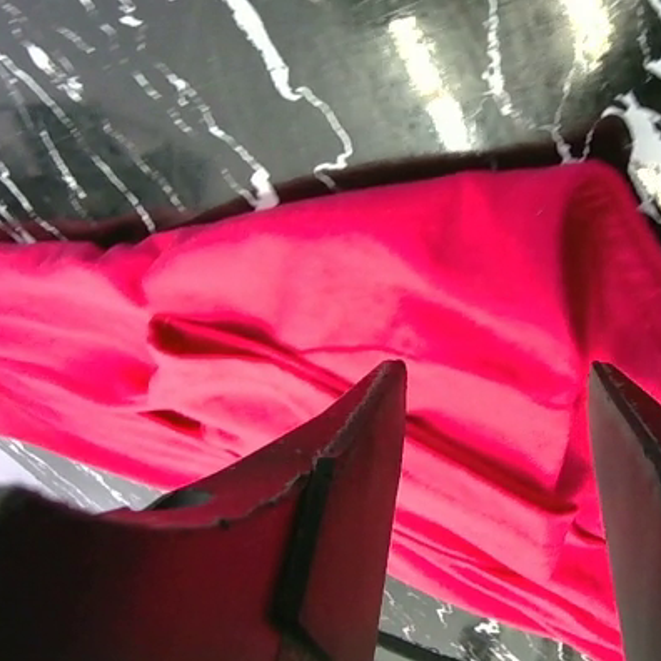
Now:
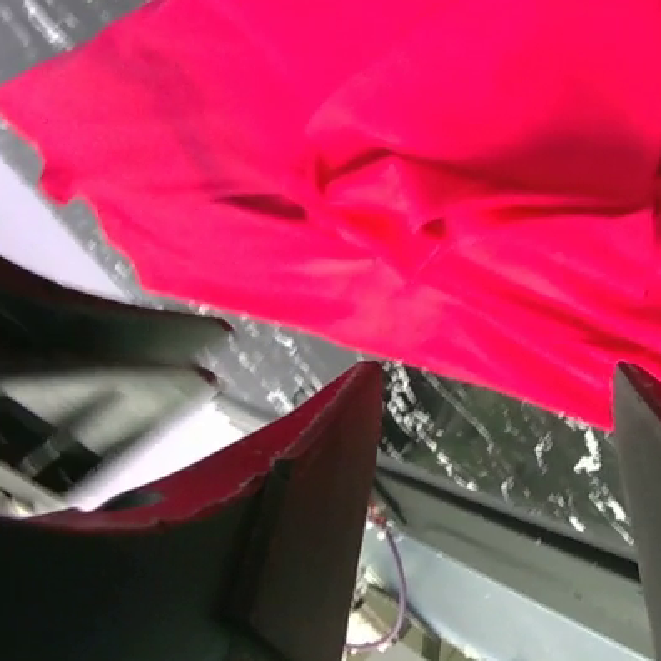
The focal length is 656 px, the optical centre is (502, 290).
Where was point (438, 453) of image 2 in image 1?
hidden
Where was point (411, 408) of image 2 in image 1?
hidden
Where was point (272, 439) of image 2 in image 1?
on the gripper
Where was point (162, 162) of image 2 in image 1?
[29, 348]
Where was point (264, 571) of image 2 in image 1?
on the gripper
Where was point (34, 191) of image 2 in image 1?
out of view
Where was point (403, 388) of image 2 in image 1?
hidden
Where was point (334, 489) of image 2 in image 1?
on the gripper
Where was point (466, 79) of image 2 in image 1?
hidden
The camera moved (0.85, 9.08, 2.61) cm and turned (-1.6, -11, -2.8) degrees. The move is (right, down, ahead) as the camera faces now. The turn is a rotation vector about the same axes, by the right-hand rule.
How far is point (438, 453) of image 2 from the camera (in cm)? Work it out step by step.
Match in image 1: hidden, so can't triangulate
Depth ≈ 47.7 cm
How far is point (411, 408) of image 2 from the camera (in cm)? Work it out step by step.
Match in image 1: hidden, so can't triangulate
Depth ≈ 44.6 cm
